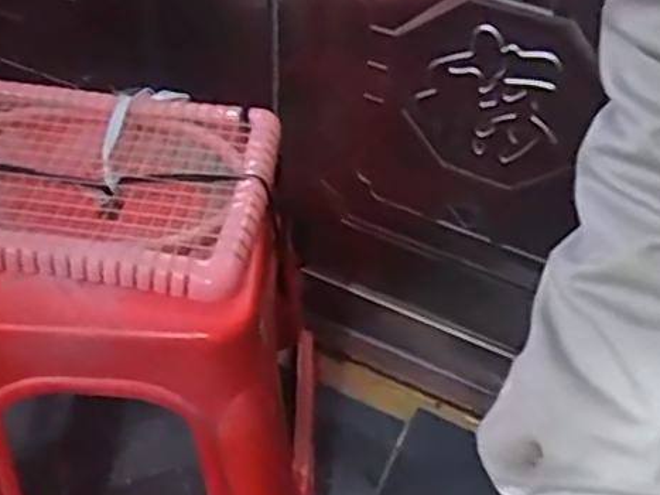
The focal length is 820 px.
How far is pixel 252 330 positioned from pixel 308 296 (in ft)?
1.514

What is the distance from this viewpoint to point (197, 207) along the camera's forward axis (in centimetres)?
71.3

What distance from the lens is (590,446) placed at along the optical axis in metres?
0.253

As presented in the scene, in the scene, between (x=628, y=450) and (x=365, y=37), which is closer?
(x=628, y=450)

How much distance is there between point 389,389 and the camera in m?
1.134

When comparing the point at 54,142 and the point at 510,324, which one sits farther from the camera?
the point at 510,324

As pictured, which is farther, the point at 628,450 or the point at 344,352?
the point at 344,352

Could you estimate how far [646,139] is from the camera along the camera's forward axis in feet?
0.842

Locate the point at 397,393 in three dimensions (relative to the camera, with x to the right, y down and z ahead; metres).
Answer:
(0.092, 0.200, 1.133)

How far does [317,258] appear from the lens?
1.076 metres

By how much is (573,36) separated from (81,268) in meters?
0.484

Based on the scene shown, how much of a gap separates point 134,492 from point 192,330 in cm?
46.2

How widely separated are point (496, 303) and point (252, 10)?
56.3cm

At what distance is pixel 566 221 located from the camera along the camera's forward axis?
0.880 m

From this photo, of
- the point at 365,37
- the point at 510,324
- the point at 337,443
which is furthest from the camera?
the point at 510,324

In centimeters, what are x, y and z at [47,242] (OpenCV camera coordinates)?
(-23.6, -0.4, 67.6)

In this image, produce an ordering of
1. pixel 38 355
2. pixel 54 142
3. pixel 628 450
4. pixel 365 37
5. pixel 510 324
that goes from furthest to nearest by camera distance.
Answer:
pixel 510 324 → pixel 365 37 → pixel 54 142 → pixel 38 355 → pixel 628 450

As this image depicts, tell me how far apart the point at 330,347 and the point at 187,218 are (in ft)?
1.588

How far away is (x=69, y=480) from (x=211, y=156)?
516 mm

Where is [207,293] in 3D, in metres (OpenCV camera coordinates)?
(-0.100, 0.037, 0.664)

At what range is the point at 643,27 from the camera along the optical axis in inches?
10.34

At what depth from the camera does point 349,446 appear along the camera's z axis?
108.5 centimetres

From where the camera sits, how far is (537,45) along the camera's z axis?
77.6 cm
